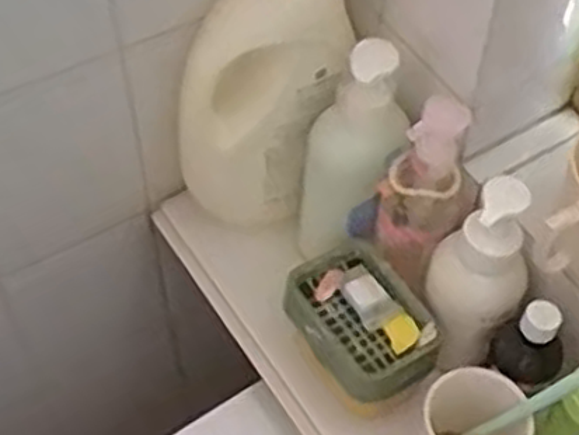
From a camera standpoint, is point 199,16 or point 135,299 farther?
point 135,299

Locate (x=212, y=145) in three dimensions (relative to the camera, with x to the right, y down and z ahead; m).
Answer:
(-0.063, -0.059, 0.774)

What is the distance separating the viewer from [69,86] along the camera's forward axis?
0.728 m

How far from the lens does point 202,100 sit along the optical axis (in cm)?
74.2

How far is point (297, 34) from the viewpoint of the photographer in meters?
0.698

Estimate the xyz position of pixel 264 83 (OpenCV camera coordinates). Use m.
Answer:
(-0.019, -0.104, 0.728)

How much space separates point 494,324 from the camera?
699 millimetres

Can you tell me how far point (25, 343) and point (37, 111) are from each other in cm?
29.5

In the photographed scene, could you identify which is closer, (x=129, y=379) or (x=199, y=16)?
(x=199, y=16)

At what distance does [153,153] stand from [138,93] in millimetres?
68

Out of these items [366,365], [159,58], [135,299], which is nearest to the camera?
[366,365]

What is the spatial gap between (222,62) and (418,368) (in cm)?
27.9

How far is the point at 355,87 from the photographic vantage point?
72.5 cm

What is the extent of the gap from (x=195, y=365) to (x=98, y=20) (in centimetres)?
49.6

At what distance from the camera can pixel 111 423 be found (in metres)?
1.070

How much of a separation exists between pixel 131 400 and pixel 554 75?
0.603 meters

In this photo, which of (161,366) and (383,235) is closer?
(383,235)

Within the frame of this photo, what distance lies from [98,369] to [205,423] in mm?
283

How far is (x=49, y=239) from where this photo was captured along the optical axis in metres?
0.852

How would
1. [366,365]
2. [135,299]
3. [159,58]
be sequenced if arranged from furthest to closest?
[135,299] → [159,58] → [366,365]

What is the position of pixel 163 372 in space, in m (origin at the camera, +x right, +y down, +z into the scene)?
(-0.144, 0.177, 1.059)

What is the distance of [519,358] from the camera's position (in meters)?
0.675

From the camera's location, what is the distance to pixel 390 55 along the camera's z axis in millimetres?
697
